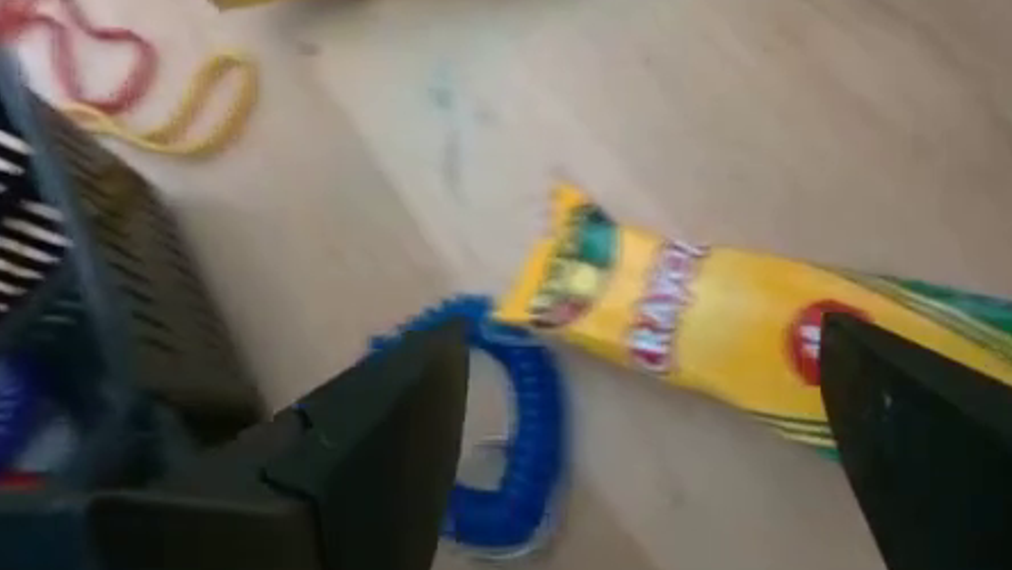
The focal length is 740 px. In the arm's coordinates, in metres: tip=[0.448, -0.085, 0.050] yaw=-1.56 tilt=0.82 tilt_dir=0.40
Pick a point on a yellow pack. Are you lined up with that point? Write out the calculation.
Yellow pack: at (782, 338)
Spot straight below the gripper: (671, 362)
Error right in the image ≈ 0.019 m
Error up in the image ≈ 0.003 m
Image right, in the arm's axes = (cos(yaw), sin(yaw)) = (cos(-1.56), sin(-1.56)) = (0.011, -1.000)
Image up, in the arm's axes = (-sin(yaw), cos(yaw)) = (1.000, 0.011)
Move = error right × image right + error up × image up = 0.019 × (0.011, -1.000) + 0.003 × (1.000, 0.011) = (0.003, -0.019) m
Target = tip + move = (0.448, -0.085) + (0.003, -0.019) = (0.451, -0.104) m
Distance to move = √(0.003² + (-0.019)²) = 0.019 m
Lined up (within 0.02 m)? 0.019 < 0.02, so yes
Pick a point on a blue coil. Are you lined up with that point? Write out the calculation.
Blue coil: at (520, 436)
Spot straight below the gripper: (671, 362)
Error right in the image ≈ -0.036 m
Error up in the image ≈ -0.010 m
Image right, in the arm's axes = (cos(yaw), sin(yaw)) = (cos(-1.56), sin(-1.56)) = (0.011, -1.000)
Image up, in the arm's axes = (-sin(yaw), cos(yaw)) = (1.000, 0.011)
Move = error right × image right + error up × image up = -0.036 × (0.011, -1.000) + (-0.010) × (1.000, 0.011) = (-0.010, 0.036) m
Target = tip + move = (0.448, -0.085) + (-0.010, 0.036) = (0.438, -0.049) m
Distance to move = √((-0.010)² + 0.036²) = 0.037 m
Lined up (within 0.02 m)? 0.037 ≥ 0.02, so no
